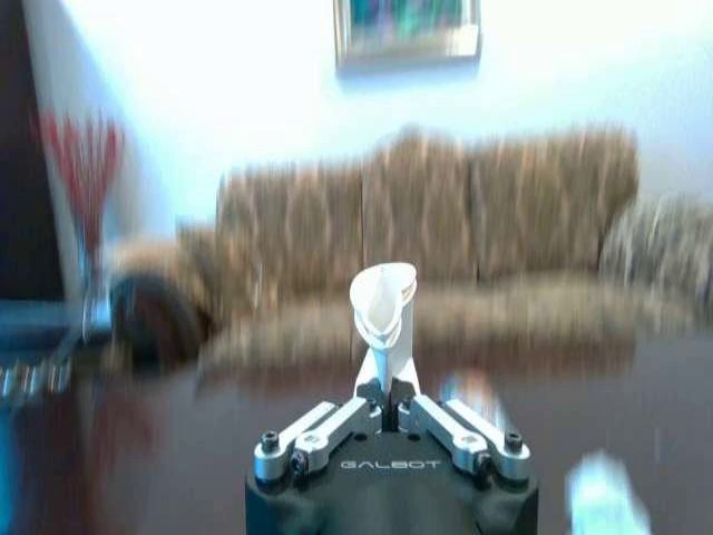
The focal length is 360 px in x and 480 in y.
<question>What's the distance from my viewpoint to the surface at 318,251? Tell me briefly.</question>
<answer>That's 5.7 ft.</answer>
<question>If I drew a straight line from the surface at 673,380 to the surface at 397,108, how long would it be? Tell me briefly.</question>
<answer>Approximately 5.4 ft.</answer>
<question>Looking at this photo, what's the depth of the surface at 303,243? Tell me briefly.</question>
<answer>Looks like 5.8 ft.</answer>
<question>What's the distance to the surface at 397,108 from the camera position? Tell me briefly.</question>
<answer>It's 6.5 ft away.</answer>
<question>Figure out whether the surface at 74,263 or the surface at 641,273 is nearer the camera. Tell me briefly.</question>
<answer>The surface at 641,273 is closest.</answer>
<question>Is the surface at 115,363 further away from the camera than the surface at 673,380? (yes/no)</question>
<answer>yes</answer>
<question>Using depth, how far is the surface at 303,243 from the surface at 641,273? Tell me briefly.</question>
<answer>Around 4.6 ft.</answer>
